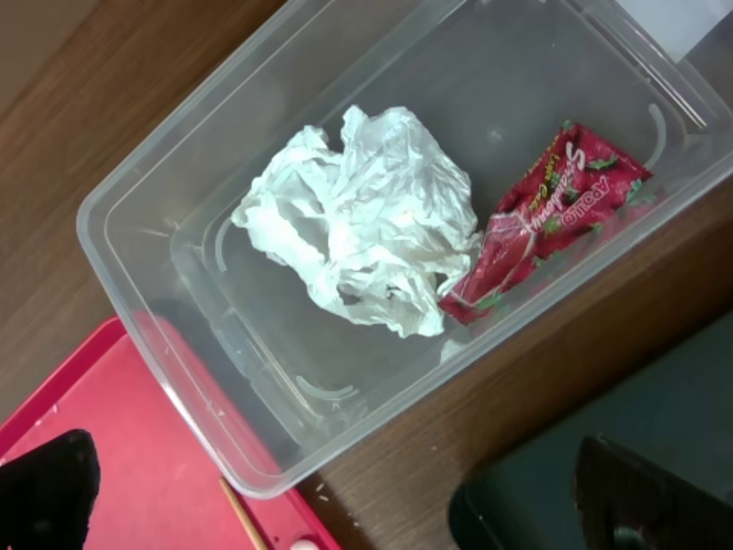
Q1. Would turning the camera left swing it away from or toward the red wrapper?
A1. away from

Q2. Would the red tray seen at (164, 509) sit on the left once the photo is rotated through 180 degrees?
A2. no

